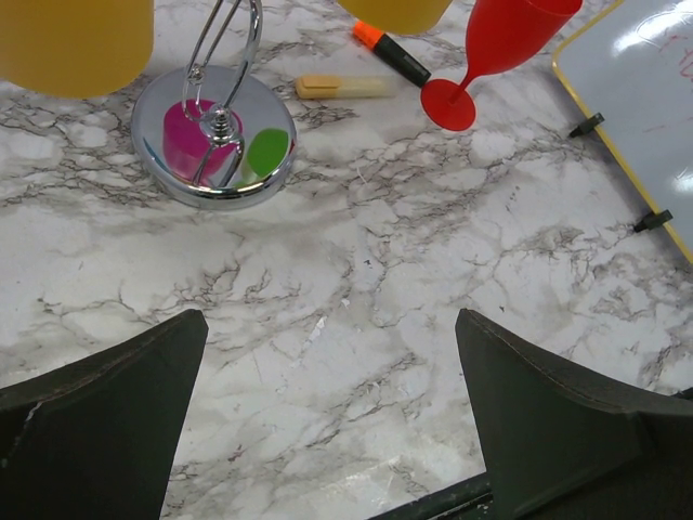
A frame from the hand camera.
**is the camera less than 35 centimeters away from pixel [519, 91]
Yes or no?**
no

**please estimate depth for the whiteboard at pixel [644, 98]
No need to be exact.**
~53 centimeters

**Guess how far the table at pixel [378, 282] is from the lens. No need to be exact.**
~41 centimeters

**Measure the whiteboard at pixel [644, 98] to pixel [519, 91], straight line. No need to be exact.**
~15 centimeters

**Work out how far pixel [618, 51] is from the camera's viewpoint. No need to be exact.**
~53 centimeters

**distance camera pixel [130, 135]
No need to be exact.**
~37 centimeters

